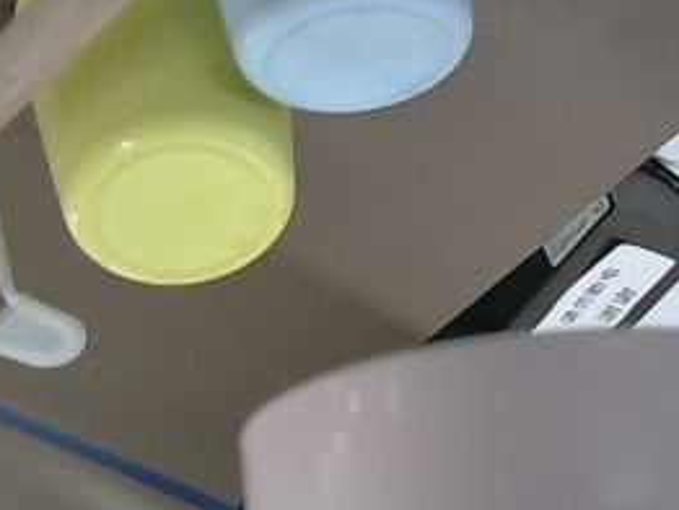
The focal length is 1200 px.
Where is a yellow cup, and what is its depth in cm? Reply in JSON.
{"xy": [167, 148], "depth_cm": 28.5}
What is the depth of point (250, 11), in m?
0.27
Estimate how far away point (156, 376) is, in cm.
57.3
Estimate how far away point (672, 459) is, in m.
0.10
